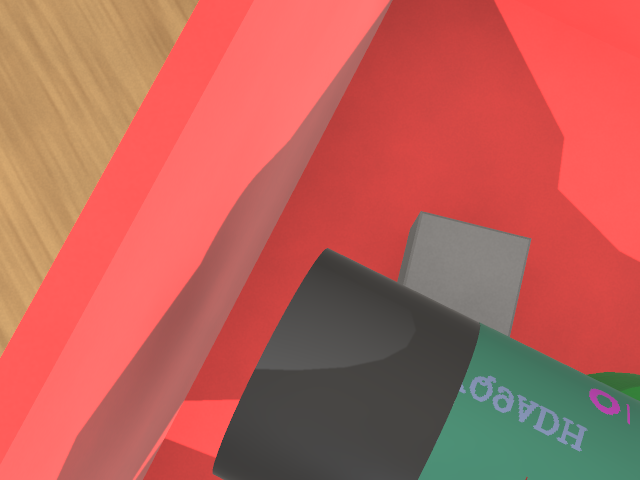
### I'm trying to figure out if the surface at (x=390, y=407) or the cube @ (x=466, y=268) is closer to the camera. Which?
the surface at (x=390, y=407)

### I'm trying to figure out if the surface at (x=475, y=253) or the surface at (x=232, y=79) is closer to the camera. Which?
the surface at (x=232, y=79)

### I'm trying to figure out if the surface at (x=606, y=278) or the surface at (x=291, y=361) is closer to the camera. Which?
the surface at (x=291, y=361)

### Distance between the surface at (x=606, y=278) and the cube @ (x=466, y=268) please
6.4 cm

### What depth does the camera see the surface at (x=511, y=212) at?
31.2 cm

